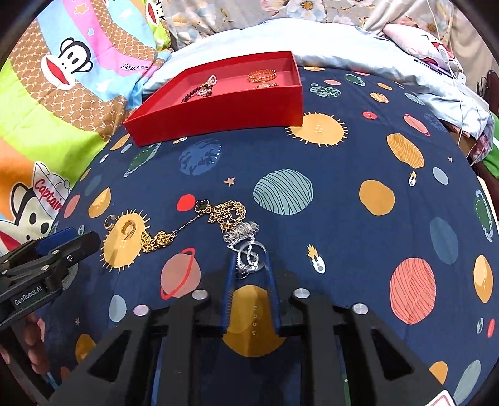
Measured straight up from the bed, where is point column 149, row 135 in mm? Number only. 17
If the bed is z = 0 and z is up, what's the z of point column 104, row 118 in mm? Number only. 40
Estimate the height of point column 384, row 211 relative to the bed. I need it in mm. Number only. 0
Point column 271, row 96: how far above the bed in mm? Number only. 41
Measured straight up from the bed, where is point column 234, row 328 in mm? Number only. 0
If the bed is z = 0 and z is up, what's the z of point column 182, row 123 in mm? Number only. 23
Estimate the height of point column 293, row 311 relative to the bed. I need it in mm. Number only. 42
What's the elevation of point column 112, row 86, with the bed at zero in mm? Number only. 91
